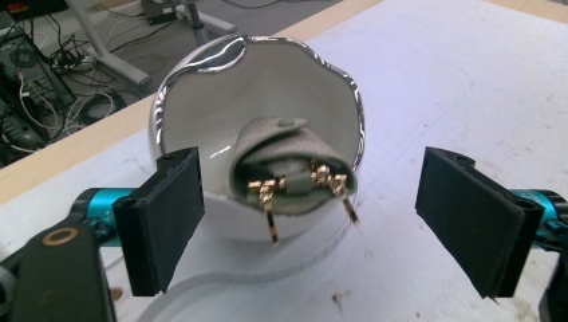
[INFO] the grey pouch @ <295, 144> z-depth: 14.1 cm
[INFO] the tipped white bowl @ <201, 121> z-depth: 20.4 cm
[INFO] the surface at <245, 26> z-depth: 169.6 cm
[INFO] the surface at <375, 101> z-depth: 31.3 cm
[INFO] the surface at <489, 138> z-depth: 27.0 cm
